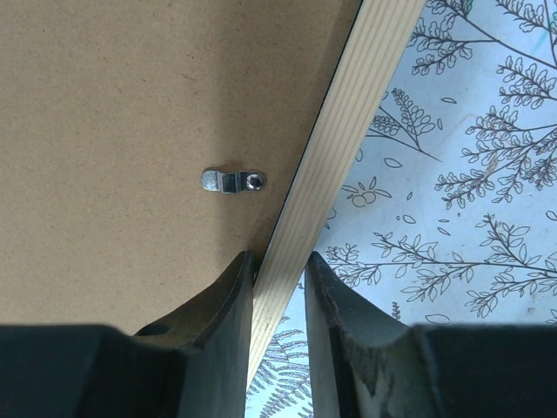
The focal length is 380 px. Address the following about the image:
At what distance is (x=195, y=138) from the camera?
0.440 ft

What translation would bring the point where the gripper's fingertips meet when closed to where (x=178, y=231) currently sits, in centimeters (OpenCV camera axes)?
(-4.0, -1.1, 0.3)

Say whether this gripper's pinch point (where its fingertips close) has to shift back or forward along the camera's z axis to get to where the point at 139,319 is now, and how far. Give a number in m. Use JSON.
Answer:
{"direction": "forward", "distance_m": 0.028}

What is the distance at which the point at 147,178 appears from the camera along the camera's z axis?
0.14m

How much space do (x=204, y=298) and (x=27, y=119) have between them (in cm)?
10.3

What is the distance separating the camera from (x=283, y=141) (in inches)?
5.21

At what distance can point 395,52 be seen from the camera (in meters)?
0.12

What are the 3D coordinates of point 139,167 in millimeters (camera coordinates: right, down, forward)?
(-52, -15, 142)

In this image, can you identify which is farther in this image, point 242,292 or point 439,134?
point 439,134

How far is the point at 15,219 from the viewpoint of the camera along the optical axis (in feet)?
0.53

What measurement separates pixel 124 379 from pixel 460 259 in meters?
0.14

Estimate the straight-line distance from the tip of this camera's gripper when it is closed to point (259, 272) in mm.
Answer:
11

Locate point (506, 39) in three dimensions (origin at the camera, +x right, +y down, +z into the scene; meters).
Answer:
(0.070, -0.052, 0.114)

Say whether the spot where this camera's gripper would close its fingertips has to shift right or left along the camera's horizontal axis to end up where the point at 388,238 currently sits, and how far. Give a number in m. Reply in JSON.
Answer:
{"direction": "right", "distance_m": 0.043}

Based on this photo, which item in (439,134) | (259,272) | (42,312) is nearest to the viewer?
(439,134)

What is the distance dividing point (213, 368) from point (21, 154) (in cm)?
12.9

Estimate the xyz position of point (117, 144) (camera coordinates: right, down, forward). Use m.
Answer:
(-0.059, -0.024, 0.139)

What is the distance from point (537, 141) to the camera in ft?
0.41

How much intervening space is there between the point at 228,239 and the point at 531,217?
0.374 ft

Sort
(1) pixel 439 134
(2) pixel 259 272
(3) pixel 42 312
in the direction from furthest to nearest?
1. (3) pixel 42 312
2. (2) pixel 259 272
3. (1) pixel 439 134

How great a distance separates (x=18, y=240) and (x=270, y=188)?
0.382ft

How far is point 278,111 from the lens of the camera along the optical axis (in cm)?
12.8

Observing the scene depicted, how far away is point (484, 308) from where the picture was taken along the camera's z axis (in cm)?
15.5

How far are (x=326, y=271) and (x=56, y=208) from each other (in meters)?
0.12

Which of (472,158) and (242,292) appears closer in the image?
(242,292)

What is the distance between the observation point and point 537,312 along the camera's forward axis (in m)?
0.15
